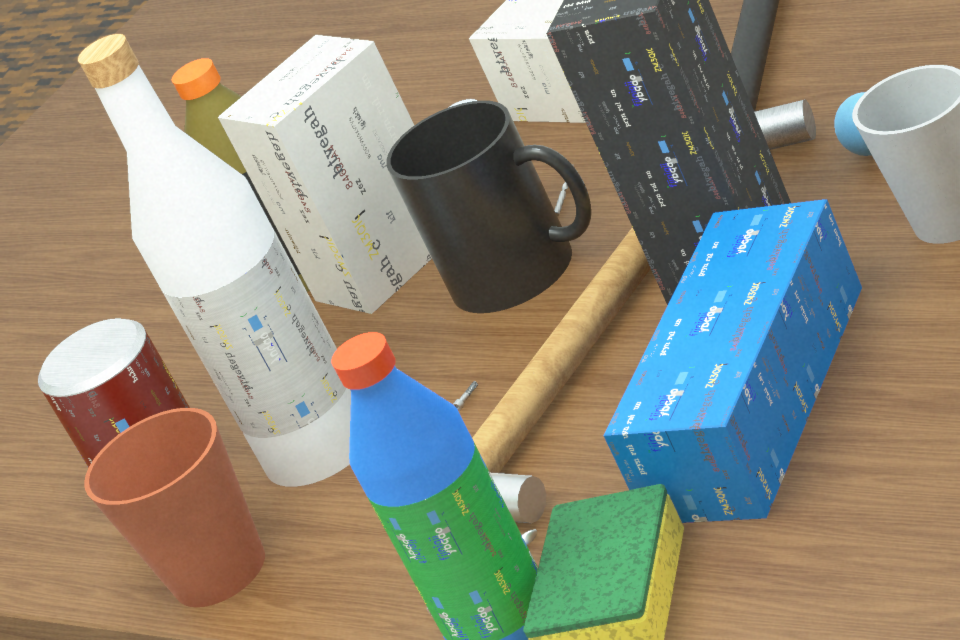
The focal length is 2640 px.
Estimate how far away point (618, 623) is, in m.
1.354
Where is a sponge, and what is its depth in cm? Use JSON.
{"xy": [607, 568], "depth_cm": 138.3}
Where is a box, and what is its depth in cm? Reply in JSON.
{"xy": [666, 119], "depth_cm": 153.7}
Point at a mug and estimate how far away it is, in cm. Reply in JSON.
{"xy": [486, 205], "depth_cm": 166.0}
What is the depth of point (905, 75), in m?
1.562
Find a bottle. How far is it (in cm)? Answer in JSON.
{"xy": [227, 280], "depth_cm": 154.7}
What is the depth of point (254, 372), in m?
1.580
